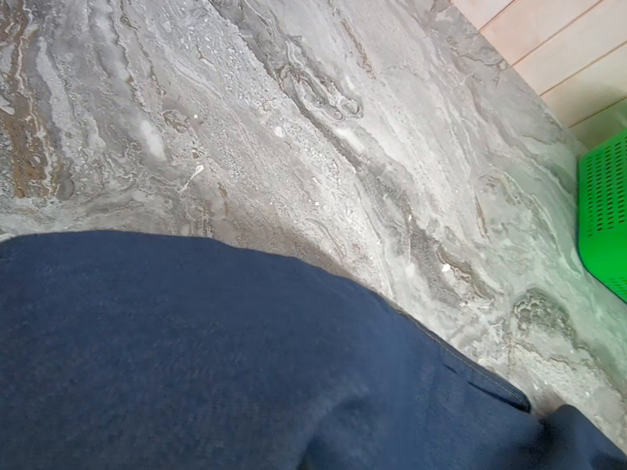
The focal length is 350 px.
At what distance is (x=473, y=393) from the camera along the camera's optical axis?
34.5 centimetres

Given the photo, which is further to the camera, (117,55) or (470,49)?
(470,49)

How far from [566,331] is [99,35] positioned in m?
0.57

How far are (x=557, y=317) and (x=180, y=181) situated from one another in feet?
1.51

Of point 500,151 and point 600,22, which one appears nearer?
point 500,151

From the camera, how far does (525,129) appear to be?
0.55 meters

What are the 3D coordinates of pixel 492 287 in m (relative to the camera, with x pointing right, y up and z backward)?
(0.193, -0.054, -0.419)

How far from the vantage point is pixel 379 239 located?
0.35 m

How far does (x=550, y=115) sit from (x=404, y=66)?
0.30 m

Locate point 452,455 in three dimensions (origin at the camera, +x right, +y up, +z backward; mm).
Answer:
(114, -175, -316)

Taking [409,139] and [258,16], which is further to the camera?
[409,139]

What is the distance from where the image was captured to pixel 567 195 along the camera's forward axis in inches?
22.04

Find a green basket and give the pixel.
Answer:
(623, 238)

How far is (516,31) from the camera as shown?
1.875ft

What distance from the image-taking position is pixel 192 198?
0.26 meters

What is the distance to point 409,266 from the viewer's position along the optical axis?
36.1 cm

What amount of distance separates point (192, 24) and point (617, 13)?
1.837ft

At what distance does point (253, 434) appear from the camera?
77 mm
